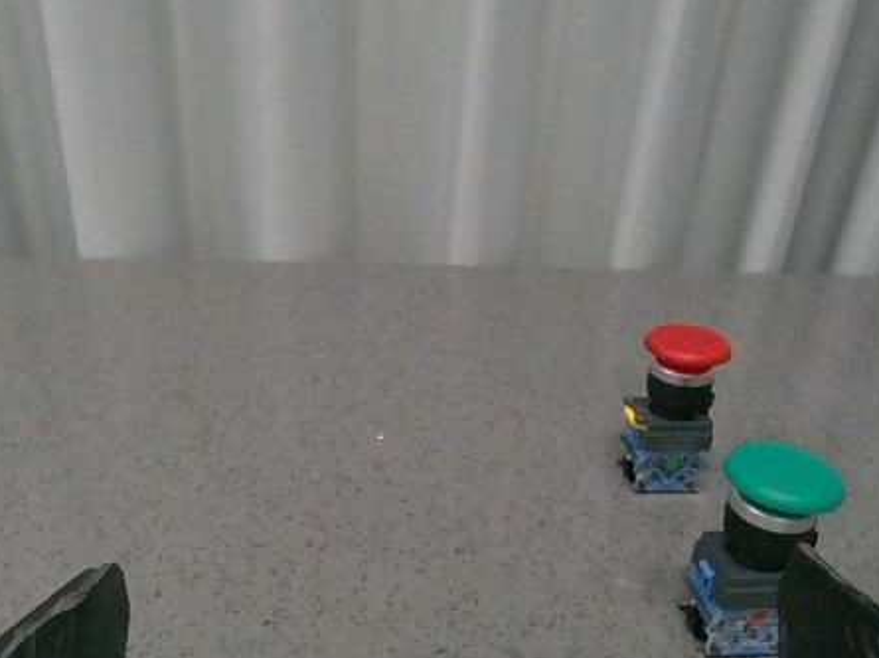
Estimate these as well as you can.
(1) hmm, the red-capped button... left of my hand or right?
Solution: For the red-capped button, it's right.
(2) How far forward of the tool tip is the red-capped button, along the tool axis?
Solution: Roughly 0.245m.
